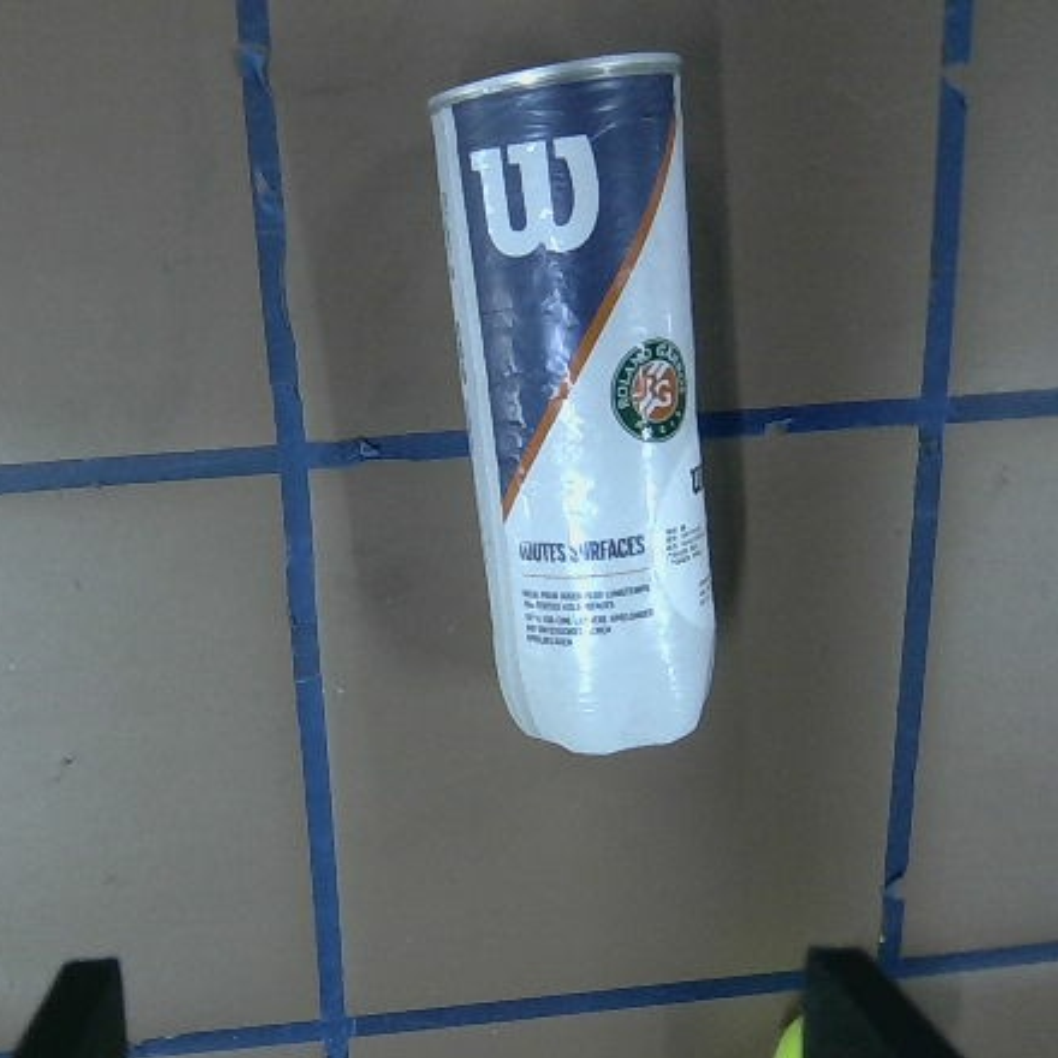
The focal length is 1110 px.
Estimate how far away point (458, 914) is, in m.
0.453
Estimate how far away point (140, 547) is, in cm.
40.1
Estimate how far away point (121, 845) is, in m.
0.432
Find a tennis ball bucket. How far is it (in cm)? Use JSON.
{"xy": [585, 409], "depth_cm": 33.2}
